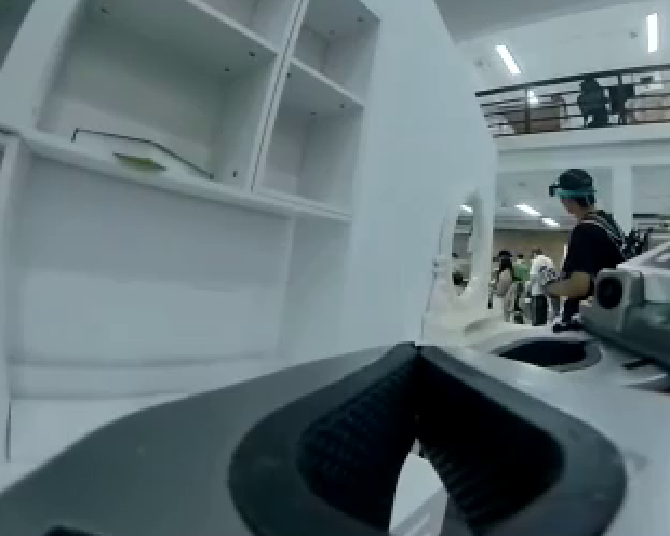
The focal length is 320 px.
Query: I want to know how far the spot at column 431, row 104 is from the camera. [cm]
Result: Looks like 149.8 centimetres.
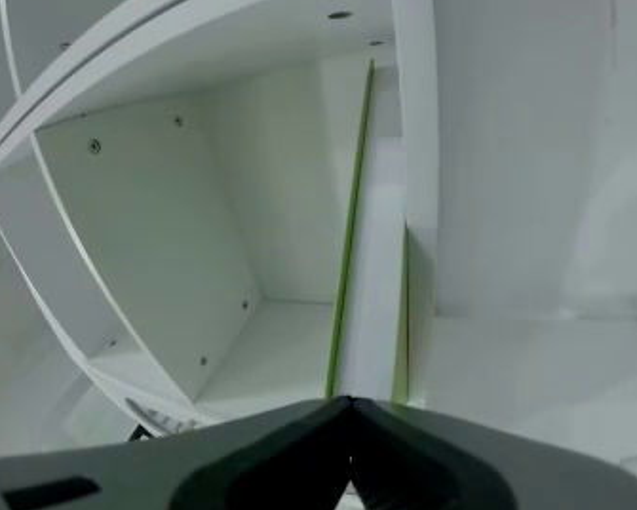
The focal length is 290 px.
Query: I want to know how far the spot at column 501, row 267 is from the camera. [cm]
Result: Looks like 37.8 centimetres.
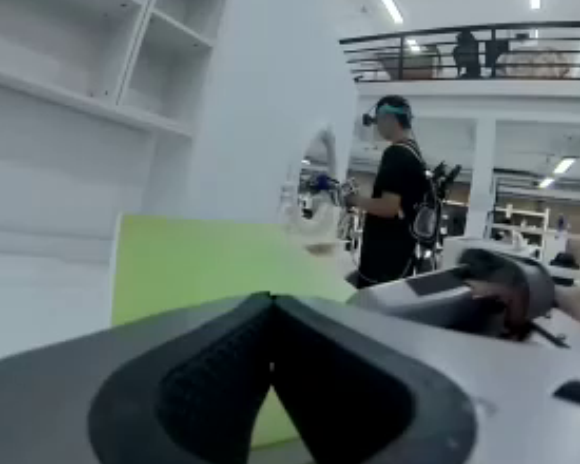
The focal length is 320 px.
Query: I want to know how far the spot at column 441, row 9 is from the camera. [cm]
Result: Looks like 404.9 centimetres.
